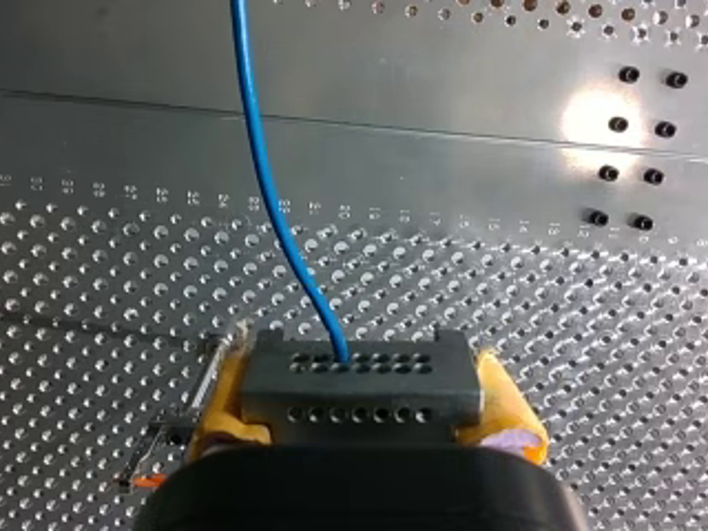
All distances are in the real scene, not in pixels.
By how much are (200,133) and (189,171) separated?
0.083 feet

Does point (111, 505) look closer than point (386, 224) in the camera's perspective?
No

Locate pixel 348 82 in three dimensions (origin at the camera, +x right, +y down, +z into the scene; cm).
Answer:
(-0.3, -11.3, 41.7)

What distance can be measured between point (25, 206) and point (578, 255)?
368 mm

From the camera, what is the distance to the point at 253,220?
0.441 meters

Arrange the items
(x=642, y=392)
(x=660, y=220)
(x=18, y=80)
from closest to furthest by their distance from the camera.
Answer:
(x=18, y=80)
(x=660, y=220)
(x=642, y=392)

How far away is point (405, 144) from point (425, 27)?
0.231 feet

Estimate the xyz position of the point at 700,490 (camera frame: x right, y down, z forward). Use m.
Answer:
(0.263, 0.171, 0.506)

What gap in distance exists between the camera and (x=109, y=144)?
42.6 cm

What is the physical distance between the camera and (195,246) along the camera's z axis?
44.6 centimetres

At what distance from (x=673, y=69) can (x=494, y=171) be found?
0.123 metres

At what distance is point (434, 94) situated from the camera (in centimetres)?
42.0

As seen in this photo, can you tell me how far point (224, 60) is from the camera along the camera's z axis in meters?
0.413

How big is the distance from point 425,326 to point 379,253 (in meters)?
0.063

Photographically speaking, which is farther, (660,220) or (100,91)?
(660,220)

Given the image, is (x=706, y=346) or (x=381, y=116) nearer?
(x=381, y=116)

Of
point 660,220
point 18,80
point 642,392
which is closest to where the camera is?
point 18,80

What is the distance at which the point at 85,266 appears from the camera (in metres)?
0.450

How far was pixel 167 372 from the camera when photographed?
0.472 meters

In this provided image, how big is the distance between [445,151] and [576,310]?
0.476 ft

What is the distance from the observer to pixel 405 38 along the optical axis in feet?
1.346

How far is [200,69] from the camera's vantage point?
41.4 centimetres

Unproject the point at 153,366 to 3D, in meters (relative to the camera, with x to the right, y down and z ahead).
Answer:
(-0.142, 0.071, 0.470)
